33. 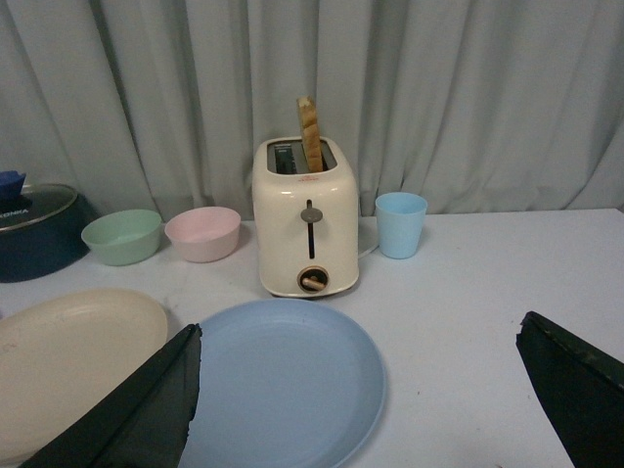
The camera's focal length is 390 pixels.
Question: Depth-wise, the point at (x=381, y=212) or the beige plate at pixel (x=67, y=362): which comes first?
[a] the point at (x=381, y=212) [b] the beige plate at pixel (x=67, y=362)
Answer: [b]

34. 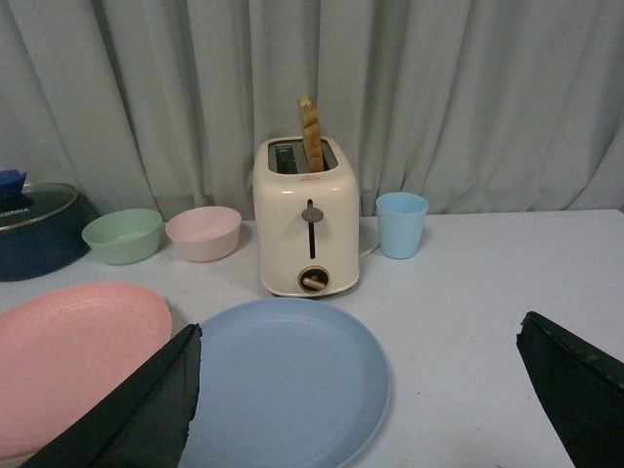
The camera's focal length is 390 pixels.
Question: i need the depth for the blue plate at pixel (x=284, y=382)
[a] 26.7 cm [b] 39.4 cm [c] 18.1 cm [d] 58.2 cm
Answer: [b]

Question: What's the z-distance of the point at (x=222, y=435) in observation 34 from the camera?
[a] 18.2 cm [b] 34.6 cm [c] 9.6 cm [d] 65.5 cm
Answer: [b]

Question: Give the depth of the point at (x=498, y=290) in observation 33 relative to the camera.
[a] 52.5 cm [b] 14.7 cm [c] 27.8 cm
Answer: [a]

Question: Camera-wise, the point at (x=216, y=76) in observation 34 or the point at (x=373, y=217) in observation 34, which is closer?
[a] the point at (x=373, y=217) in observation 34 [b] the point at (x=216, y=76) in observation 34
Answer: [b]

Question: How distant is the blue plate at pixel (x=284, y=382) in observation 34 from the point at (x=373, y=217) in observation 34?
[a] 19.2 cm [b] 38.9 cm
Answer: [b]

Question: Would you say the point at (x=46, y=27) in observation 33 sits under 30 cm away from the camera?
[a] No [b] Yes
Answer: [a]

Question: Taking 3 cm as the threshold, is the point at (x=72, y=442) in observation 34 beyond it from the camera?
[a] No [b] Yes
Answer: [b]

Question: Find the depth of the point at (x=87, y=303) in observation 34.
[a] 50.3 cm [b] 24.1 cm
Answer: [a]

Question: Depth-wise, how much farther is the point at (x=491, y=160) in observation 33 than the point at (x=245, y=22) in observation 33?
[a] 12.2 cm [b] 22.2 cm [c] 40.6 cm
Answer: [a]

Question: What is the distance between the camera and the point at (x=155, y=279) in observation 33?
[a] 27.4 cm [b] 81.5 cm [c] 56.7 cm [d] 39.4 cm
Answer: [c]

